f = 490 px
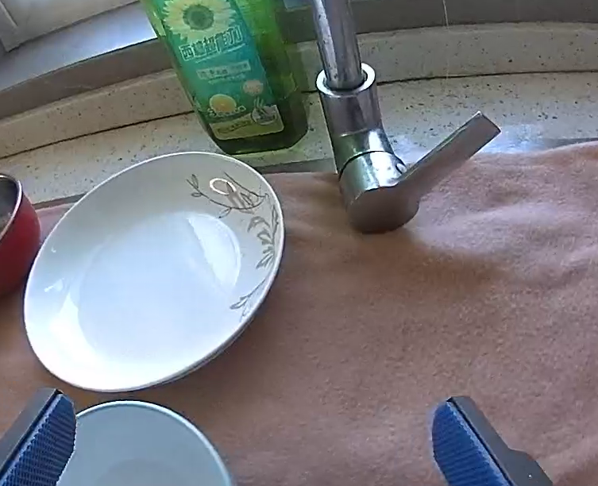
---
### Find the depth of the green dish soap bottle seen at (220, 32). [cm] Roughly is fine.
31 centimeters

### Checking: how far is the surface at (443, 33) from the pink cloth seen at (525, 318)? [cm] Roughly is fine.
26 centimeters

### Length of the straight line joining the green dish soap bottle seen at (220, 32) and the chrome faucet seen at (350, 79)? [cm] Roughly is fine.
10 centimeters

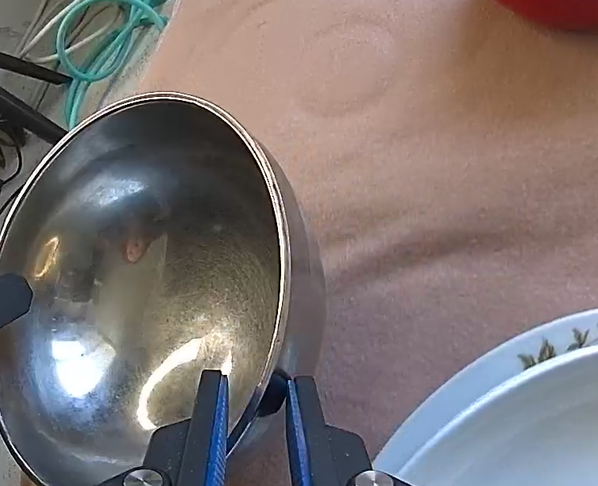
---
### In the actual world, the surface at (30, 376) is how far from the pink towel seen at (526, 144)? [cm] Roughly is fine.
23 centimeters

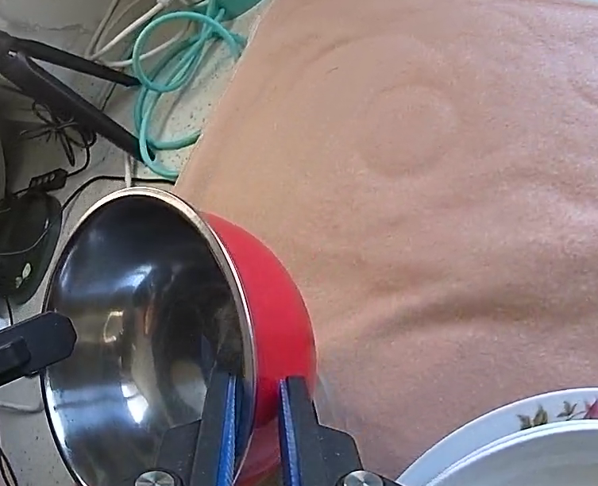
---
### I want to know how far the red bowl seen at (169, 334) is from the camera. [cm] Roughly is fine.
18 centimeters

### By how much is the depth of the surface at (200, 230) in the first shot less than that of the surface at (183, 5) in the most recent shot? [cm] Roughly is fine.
11 centimeters

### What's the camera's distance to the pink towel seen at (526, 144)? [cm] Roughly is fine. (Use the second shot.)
19 centimeters

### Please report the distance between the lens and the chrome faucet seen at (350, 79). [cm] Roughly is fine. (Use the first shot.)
27 centimeters

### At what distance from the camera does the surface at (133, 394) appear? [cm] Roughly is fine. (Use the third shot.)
18 centimeters

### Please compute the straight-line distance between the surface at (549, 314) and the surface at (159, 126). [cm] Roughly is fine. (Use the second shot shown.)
17 centimeters

